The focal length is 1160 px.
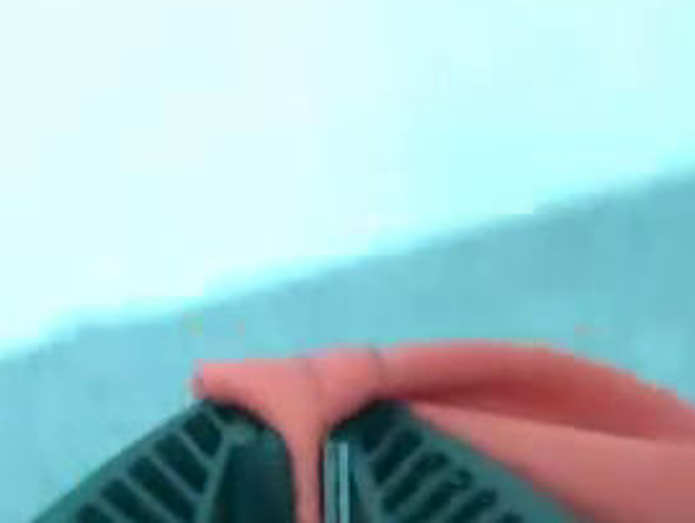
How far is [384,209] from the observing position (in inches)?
24.08

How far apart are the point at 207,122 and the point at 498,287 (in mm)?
168

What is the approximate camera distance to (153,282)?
0.613 metres

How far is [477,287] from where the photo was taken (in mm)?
593

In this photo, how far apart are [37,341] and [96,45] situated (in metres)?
0.175

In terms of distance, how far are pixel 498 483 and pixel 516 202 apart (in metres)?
0.523

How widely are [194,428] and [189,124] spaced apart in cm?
44.7

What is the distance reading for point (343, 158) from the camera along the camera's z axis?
0.587m

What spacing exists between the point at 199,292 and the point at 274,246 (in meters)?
0.049

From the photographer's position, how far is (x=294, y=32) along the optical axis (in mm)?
538

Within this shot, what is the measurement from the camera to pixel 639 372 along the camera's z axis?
535 millimetres

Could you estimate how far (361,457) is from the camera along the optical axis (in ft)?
0.391

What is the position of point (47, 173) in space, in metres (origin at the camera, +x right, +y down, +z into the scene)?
(-0.144, -0.042, 0.561)

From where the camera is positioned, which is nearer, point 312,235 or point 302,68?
point 302,68

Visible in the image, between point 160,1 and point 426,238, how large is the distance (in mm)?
196

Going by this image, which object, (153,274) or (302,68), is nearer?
(302,68)

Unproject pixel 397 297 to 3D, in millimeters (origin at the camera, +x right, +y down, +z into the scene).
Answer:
(26, 18, 596)

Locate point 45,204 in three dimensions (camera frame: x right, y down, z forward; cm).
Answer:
(-14.8, -2.8, 57.1)

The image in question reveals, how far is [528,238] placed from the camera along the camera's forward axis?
61.1 cm

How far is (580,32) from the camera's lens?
567 mm
